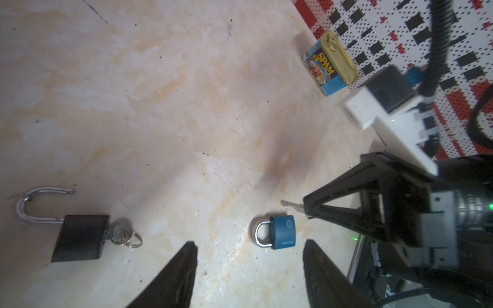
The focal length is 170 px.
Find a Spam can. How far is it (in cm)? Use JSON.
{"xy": [327, 62], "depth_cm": 31.6}
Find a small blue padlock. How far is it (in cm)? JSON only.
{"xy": [281, 223], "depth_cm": 22.5}
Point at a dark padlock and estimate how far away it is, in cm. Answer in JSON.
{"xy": [83, 231], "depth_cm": 13.8}
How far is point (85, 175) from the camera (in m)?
0.154
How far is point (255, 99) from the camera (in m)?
0.266
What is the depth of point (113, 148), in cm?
16.8
